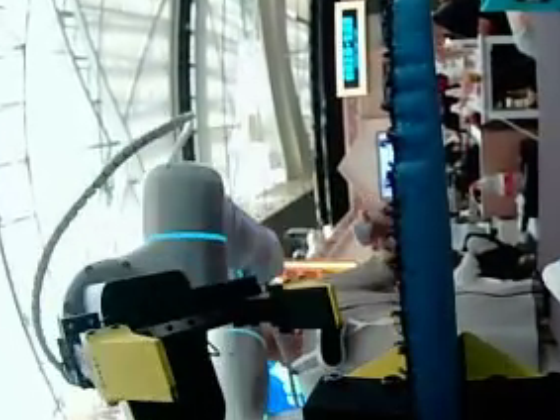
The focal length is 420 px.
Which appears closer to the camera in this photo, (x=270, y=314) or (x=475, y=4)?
(x=270, y=314)

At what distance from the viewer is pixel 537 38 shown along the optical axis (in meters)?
0.71

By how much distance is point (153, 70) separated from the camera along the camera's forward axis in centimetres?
608.4

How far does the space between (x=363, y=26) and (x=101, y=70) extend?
4.54 m

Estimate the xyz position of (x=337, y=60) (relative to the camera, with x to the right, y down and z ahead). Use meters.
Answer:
(0.949, -2.742, 7.337)

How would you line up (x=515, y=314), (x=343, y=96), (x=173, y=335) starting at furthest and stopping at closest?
(x=343, y=96) > (x=515, y=314) > (x=173, y=335)

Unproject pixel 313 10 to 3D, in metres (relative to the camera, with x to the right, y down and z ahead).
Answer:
(0.403, -3.602, 7.079)

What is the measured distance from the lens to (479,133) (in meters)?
2.43

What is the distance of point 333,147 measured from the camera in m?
7.85

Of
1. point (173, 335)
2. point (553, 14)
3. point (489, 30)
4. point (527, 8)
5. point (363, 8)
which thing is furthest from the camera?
point (363, 8)

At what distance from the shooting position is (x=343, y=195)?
26.430 feet

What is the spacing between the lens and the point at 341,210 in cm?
809.4

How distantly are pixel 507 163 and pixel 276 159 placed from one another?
5571 millimetres

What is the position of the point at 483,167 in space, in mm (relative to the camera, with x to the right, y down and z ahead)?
(1295, -273, 2425)

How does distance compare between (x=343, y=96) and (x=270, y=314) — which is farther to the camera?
(x=343, y=96)

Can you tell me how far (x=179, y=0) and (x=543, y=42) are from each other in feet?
21.61

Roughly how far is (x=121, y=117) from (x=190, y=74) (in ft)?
4.64

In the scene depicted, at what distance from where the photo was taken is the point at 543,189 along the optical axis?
2.541 ft

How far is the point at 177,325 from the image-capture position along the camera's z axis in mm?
224

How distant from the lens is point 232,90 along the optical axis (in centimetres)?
688.7

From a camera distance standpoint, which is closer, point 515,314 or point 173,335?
point 173,335

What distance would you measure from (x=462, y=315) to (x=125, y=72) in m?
5.95

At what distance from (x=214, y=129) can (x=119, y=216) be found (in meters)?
2.23
